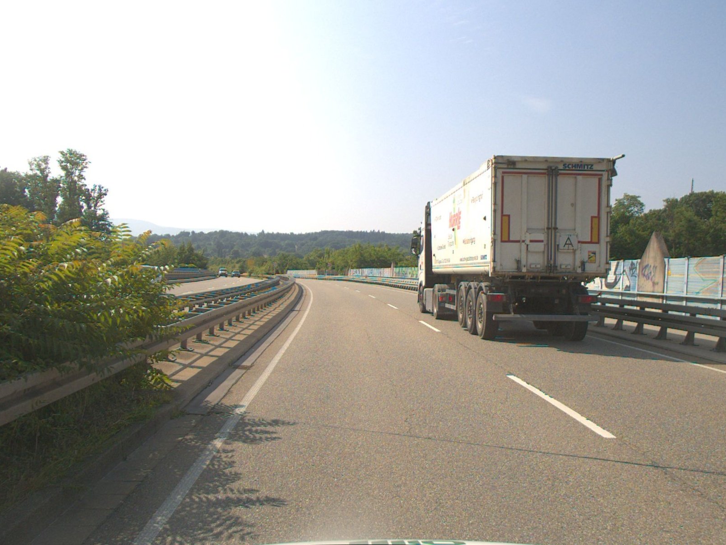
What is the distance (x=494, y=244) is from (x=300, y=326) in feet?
20.8

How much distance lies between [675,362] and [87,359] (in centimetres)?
1048

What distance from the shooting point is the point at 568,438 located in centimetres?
682

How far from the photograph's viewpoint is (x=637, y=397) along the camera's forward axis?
9151 millimetres

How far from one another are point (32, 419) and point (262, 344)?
30.8ft

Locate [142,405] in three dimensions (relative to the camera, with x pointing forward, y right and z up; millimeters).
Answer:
(7345, -2201, -1265)

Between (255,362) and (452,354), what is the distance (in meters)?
3.63

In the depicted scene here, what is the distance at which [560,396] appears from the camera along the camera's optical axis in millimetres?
9062

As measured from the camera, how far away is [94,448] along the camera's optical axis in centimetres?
560

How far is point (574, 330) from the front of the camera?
1698 cm

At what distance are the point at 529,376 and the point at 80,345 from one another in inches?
271

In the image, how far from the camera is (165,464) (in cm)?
589

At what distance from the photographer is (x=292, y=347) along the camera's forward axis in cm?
1450

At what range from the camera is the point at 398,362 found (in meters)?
12.3

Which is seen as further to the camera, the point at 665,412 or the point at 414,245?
the point at 414,245

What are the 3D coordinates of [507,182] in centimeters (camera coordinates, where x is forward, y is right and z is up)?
(1456, 287, 170)

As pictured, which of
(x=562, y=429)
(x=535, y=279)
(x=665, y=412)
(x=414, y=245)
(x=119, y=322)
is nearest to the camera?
(x=119, y=322)

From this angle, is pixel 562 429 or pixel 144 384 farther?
pixel 144 384

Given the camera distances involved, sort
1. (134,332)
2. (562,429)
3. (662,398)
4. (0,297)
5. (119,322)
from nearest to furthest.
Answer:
(0,297) < (119,322) < (134,332) < (562,429) < (662,398)

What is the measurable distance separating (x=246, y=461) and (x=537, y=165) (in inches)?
407

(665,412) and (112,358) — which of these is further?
(665,412)

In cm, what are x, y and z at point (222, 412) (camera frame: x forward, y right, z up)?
(789, -151, -143)

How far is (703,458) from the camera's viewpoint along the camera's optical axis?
20.1 feet
